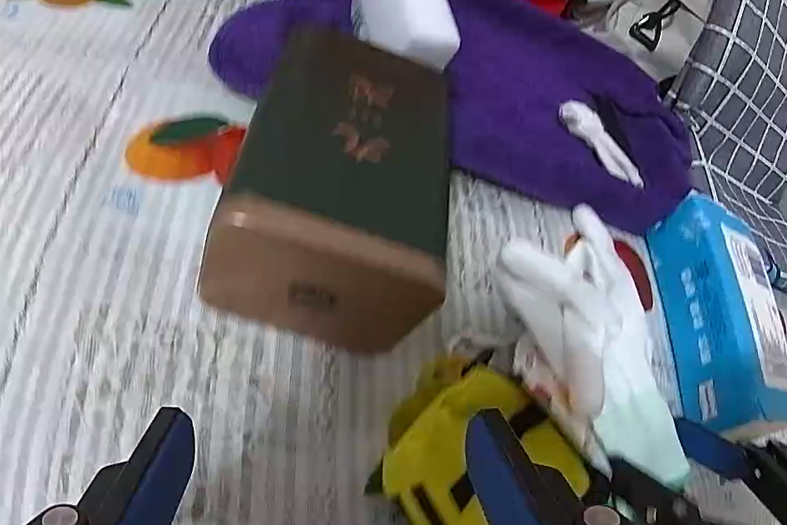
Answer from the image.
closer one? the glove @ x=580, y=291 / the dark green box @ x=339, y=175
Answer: The dark green box
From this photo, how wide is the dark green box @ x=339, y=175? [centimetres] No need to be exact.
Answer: Around 7 centimetres
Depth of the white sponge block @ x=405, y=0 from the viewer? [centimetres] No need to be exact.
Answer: Around 23 centimetres
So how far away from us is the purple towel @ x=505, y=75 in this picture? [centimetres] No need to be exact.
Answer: Around 35 centimetres
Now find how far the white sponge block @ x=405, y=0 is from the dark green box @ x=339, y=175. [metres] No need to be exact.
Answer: Around 0.13 metres
